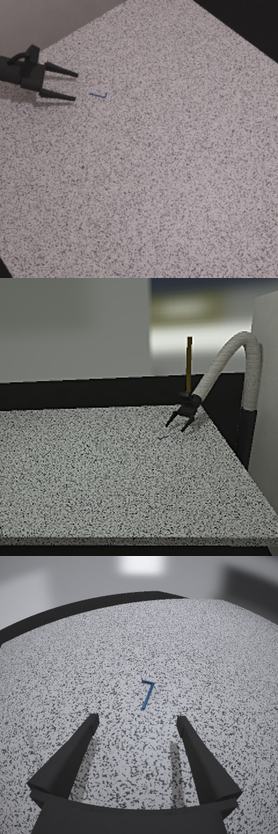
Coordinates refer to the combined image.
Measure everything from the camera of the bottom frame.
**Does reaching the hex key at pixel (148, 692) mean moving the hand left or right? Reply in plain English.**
Should be right.

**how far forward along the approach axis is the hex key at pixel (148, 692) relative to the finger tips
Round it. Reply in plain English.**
6 centimeters.

